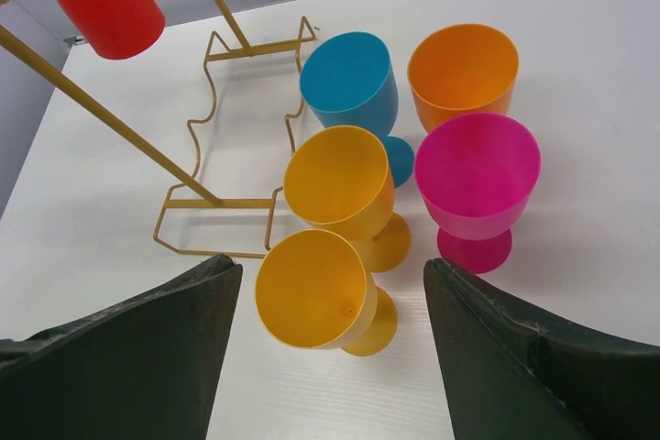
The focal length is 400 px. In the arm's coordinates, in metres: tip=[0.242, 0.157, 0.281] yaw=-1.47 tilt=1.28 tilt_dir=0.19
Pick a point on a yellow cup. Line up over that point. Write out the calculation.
Yellow cup: pixel (338, 183)
Going straight down, the gripper lands at: (416, 339)
Offset right in the picture: about -0.049 m
Offset up in the picture: about 0.128 m
Picture right, in the arm's axes = (cos(yaw), sin(yaw)) = (cos(-1.47), sin(-1.47)) = (0.101, -0.995)
Picture up, in the arm's axes = (-sin(yaw), cos(yaw)) = (0.995, 0.101)
Move = offset right * picture right + offset up * picture up = -0.049 * (0.101, -0.995) + 0.128 * (0.995, 0.101) = (0.122, 0.062) m
Target = tip + move = (0.242, 0.157) + (0.122, 0.062) = (0.364, 0.219) m
Distance to move = sqrt(0.122^2 + 0.062^2) = 0.137 m
Lined up before moving (within 0.02 m)? 0.137 >= 0.02, so no
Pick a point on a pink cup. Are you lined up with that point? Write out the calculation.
Pink cup: pixel (476, 170)
Going straight down, the gripper lands at: (416, 339)
Offset right in the picture: about 0.071 m
Offset up in the picture: about 0.124 m
Picture right, in the arm's axes = (cos(yaw), sin(yaw)) = (cos(-1.47), sin(-1.47)) = (0.101, -0.995)
Picture up, in the arm's axes = (-sin(yaw), cos(yaw)) = (0.995, 0.101)
Move = offset right * picture right + offset up * picture up = 0.071 * (0.101, -0.995) + 0.124 * (0.995, 0.101) = (0.131, -0.058) m
Target = tip + move = (0.242, 0.157) + (0.131, -0.058) = (0.373, 0.099) m
Distance to move = sqrt(0.131^2 + (-0.058)^2) = 0.143 m
Lined up (within 0.02 m)? 0.143 >= 0.02, so no
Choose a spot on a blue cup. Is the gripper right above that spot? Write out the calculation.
Blue cup: pixel (346, 78)
Going straight down, the gripper lands at: (416, 339)
Offset right in the picture: about -0.034 m
Offset up in the picture: about 0.228 m
Picture right, in the arm's axes = (cos(yaw), sin(yaw)) = (cos(-1.47), sin(-1.47)) = (0.101, -0.995)
Picture up, in the arm's axes = (-sin(yaw), cos(yaw)) = (0.995, 0.101)
Move = offset right * picture right + offset up * picture up = -0.034 * (0.101, -0.995) + 0.228 * (0.995, 0.101) = (0.223, 0.057) m
Target = tip + move = (0.242, 0.157) + (0.223, 0.057) = (0.465, 0.214) m
Distance to move = sqrt(0.223^2 + 0.057^2) = 0.230 m
Lined up (within 0.02 m)? 0.230 >= 0.02, so no
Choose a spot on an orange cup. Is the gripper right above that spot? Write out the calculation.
Orange cup: pixel (462, 66)
Going straight down, the gripper lands at: (416, 339)
Offset right in the picture: about 0.070 m
Offset up in the picture: about 0.211 m
Picture right, in the arm's axes = (cos(yaw), sin(yaw)) = (cos(-1.47), sin(-1.47)) = (0.101, -0.995)
Picture up, in the arm's axes = (-sin(yaw), cos(yaw)) = (0.995, 0.101)
Move = offset right * picture right + offset up * picture up = 0.070 * (0.101, -0.995) + 0.211 * (0.995, 0.101) = (0.217, -0.048) m
Target = tip + move = (0.242, 0.157) + (0.217, -0.048) = (0.459, 0.109) m
Distance to move = sqrt(0.217^2 + (-0.048)^2) = 0.222 m
Lined up (within 0.02 m)? 0.222 >= 0.02, so no
